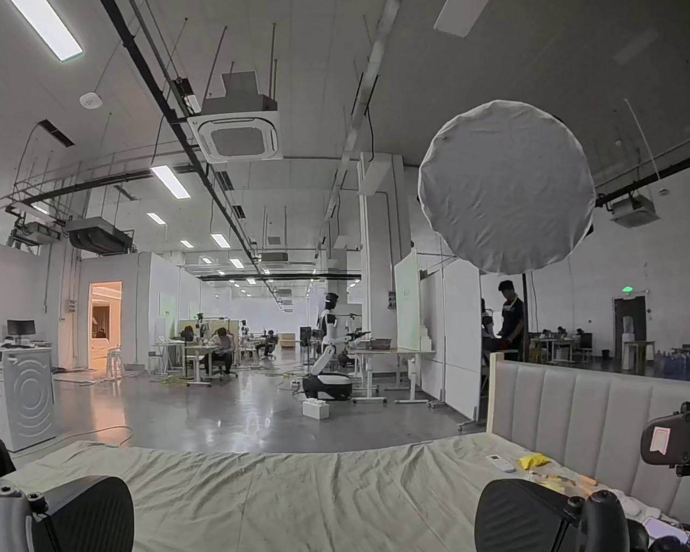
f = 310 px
**Question:** Pixel 308,529 is how far from pixel 112,160?
1) 13.5 meters
2) 8.2 meters
**Answer:** 2

**Question:** What depth would a depth sensor at the camera report for pixel 467,265?
1) 1.6 meters
2) 3.2 meters
**Answer:** 2

**Question:** what depth is pixel 308,529 at
1) 2.2 meters
2) 1.4 meters
3) 0.6 meters
4) 0.9 meters
**Answer:** 3

**Question:** Give me the depth of pixel 493,452.
1) 1.5 meters
2) 1.0 meters
**Answer:** 2

**Question:** What's the depth of pixel 133,215 in this frame?
1) 7.0 meters
2) 0.7 meters
3) 1.5 meters
4) 3.2 meters
**Answer:** 1

**Question:** From this vantage point, how far off is pixel 204,540?
1) 0.5 meters
2) 1.0 meters
3) 0.7 meters
4) 0.3 meters
**Answer:** 1

**Question:** Depth to pixel 112,160, please.
1) 1.5 meters
2) 3.6 meters
3) 5.6 meters
4) 2.3 meters
**Answer:** 3

**Question:** How much distance separates the camera from pixel 393,245?
1) 2.3 meters
2) 4.0 meters
3) 6.9 meters
4) 1.4 meters
**Answer:** 3

